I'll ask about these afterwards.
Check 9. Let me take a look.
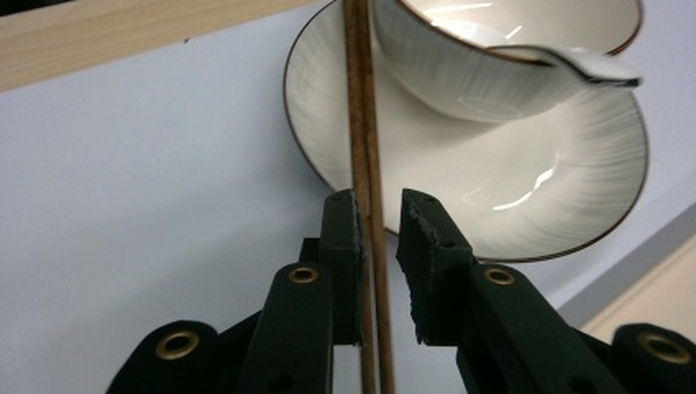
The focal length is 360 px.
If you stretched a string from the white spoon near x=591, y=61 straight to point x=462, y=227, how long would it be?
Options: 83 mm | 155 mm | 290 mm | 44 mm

83 mm

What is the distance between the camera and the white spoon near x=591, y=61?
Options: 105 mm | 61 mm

105 mm

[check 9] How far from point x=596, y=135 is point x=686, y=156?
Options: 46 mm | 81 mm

81 mm

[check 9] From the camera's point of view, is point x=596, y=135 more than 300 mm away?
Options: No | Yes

No

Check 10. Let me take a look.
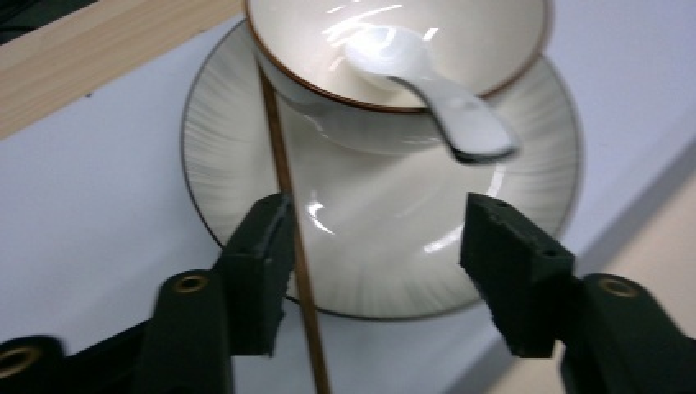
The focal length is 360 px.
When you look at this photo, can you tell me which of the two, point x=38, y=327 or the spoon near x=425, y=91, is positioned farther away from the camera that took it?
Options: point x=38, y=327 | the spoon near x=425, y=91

point x=38, y=327

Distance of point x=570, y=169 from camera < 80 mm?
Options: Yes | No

No

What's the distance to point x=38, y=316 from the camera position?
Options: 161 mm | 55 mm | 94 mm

161 mm

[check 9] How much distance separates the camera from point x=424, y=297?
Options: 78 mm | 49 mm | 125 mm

78 mm

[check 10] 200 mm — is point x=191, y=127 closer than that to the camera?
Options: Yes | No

Yes

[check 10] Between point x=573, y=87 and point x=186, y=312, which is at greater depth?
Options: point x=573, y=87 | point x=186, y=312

point x=573, y=87

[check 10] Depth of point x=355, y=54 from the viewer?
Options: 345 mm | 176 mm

176 mm

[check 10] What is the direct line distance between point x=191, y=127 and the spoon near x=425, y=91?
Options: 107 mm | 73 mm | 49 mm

107 mm

